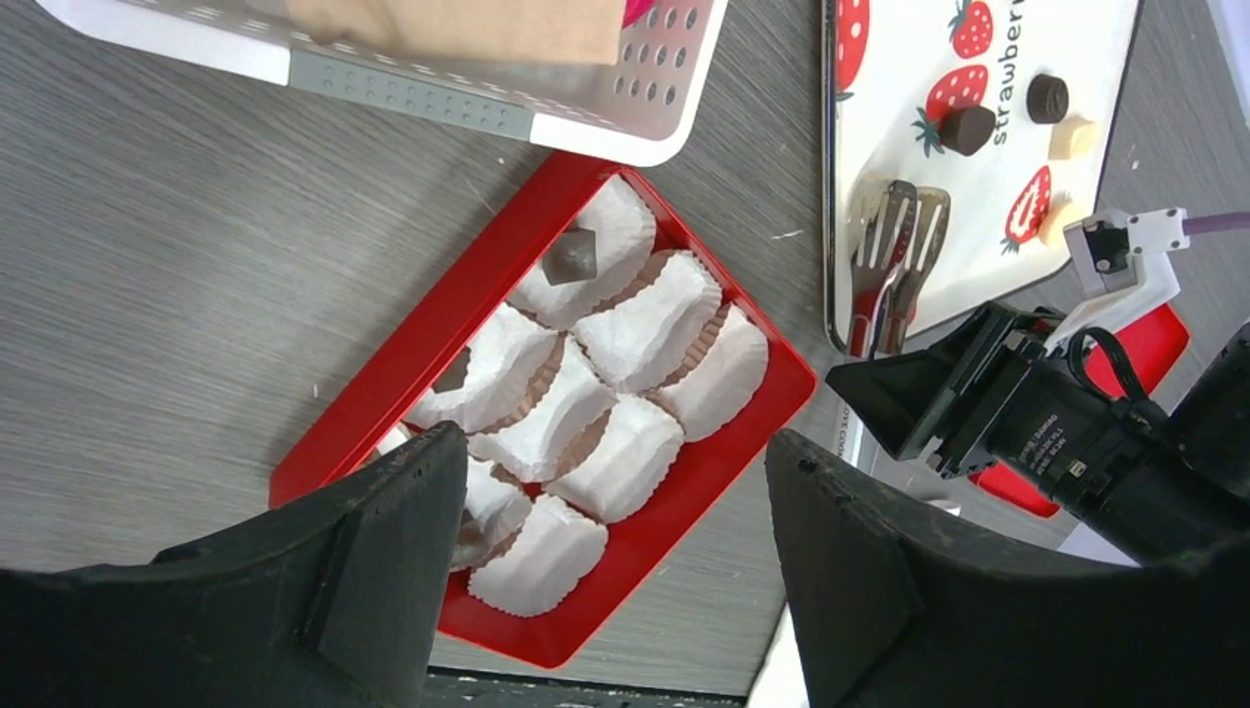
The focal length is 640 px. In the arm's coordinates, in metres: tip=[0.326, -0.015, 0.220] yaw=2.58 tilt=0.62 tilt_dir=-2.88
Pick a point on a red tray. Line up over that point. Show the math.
Red tray: at (422, 331)
Where the gripper would land: (439, 240)
Error right in the image ≈ -0.017 m
Error up in the image ≈ -0.037 m
Image right, in the arm's axes = (cos(yaw), sin(yaw)) = (cos(2.58), sin(2.58)) = (-0.846, 0.533)
Image up, in the arm's axes = (-sin(yaw), cos(yaw)) = (-0.533, -0.846)
Move = error right × image right + error up × image up = -0.017 × (-0.846, 0.533) + (-0.037) × (-0.533, -0.846) = (0.034, 0.022) m
Goal = tip + move = (0.326, -0.015) + (0.034, 0.022) = (0.360, 0.007) m
Distance to move = √(0.034² + 0.022²) = 0.040 m
Lined up already (within 0.02 m)? 0.040 ≥ 0.02, so no
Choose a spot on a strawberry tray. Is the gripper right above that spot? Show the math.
Strawberry tray: at (942, 59)
Where the gripper would land: (439, 240)
Error right in the image ≈ 0.317 m
Error up in the image ≈ 0.085 m
Image right, in the arm's axes = (cos(yaw), sin(yaw)) = (cos(2.58), sin(2.58)) = (-0.846, 0.533)
Image up, in the arm's axes = (-sin(yaw), cos(yaw)) = (-0.533, -0.846)
Move = error right × image right + error up × image up = 0.317 × (-0.846, 0.533) + 0.085 × (-0.533, -0.846) = (-0.313, 0.097) m
Goal = tip + move = (0.326, -0.015) + (-0.313, 0.097) = (0.013, 0.082) m
Distance to move = √((-0.313)² + 0.097²) = 0.328 m
Lined up (within 0.02 m)? 0.328 ≥ 0.02, so no
